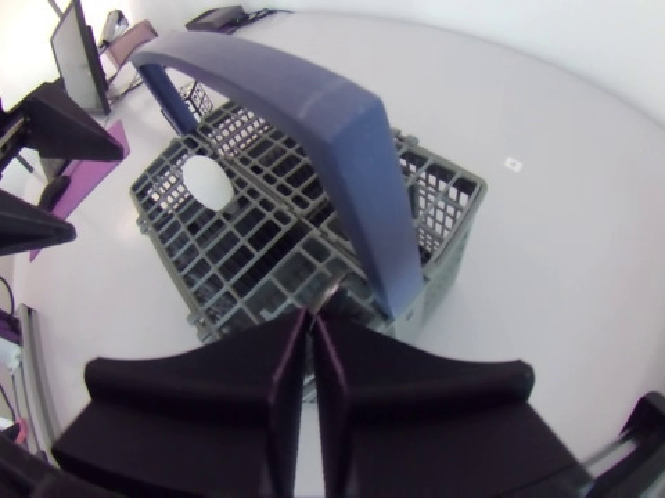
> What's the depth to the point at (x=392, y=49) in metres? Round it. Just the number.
0.45
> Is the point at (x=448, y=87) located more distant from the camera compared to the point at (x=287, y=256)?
yes
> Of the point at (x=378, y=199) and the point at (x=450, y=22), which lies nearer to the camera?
point at (x=378, y=199)
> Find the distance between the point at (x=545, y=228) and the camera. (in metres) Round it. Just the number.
0.24
